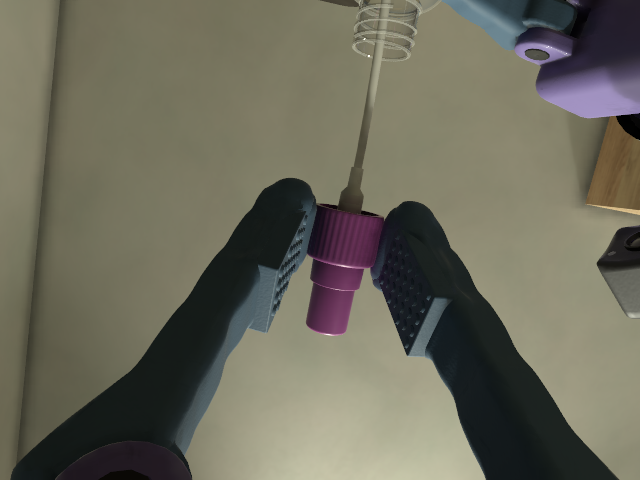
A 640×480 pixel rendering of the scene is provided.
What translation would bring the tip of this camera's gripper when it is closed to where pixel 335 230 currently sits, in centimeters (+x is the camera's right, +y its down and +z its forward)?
(-0.3, 0.0, -1.2)

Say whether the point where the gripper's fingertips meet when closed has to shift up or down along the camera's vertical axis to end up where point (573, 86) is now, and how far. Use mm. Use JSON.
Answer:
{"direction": "up", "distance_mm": 55}

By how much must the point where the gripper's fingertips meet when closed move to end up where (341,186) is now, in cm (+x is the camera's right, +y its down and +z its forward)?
(4.4, -12.6, 89.4)

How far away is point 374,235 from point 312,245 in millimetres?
19

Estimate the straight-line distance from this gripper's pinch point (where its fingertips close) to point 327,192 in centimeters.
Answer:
90.2

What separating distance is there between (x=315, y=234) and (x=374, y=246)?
0.059ft

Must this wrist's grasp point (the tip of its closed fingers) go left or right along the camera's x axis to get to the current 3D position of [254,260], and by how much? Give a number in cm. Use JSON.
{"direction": "left", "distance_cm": 2.2}

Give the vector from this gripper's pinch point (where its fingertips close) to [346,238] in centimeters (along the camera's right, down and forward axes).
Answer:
(0.0, 0.2, -1.3)

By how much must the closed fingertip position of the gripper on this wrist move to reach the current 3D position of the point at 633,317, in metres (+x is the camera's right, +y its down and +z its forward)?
(0.092, 0.027, 0.001)

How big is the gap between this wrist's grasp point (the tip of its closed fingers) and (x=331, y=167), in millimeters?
902

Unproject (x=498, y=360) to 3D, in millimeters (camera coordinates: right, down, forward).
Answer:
(37, 25, 88)

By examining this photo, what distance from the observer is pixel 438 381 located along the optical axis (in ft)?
3.694

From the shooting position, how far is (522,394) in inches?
3.19

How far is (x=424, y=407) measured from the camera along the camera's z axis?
44.72 inches

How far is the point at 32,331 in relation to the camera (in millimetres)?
1043

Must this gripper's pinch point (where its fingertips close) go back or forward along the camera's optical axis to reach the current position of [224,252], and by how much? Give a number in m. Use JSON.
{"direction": "back", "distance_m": 0.036}

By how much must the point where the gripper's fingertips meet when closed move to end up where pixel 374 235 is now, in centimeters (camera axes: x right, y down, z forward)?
(0.8, 0.1, -0.9)

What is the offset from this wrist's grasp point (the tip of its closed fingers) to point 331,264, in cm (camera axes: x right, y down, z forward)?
(-0.4, 1.0, -0.8)

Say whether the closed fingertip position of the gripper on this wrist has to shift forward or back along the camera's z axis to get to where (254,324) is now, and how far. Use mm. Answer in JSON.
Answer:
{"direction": "back", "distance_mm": 29}

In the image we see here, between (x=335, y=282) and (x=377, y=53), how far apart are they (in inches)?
2.63
